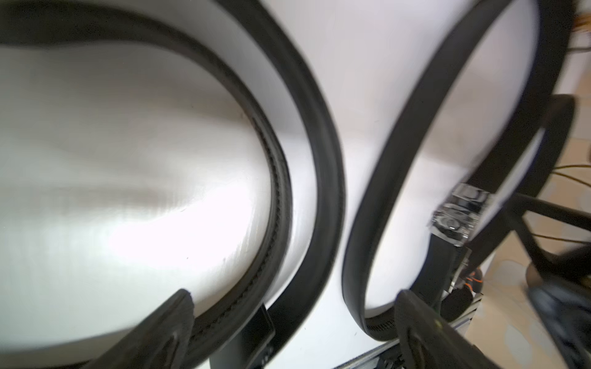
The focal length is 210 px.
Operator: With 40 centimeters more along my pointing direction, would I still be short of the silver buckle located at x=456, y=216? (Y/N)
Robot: N
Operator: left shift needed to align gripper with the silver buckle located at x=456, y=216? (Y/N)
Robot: N
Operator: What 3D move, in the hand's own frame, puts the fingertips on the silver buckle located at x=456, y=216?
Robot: 21.2 centimeters to the right, then 6.9 centimeters down, then 16.0 centimeters forward
